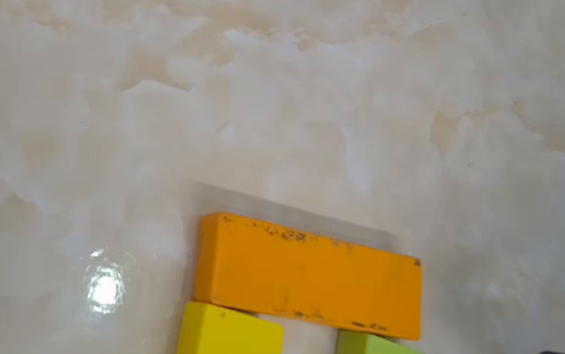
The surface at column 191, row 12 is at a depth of 0.18 meters.
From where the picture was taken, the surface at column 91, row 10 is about 0.16 meters away.
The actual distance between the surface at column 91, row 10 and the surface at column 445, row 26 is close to 0.17 meters.
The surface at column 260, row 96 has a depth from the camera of 0.19 meters.
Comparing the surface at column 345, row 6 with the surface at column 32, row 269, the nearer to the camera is the surface at column 32, row 269.
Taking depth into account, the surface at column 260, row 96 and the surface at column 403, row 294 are 0.09 meters apart.
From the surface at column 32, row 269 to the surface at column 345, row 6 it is 0.17 meters.
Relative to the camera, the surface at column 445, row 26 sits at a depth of 0.26 meters.
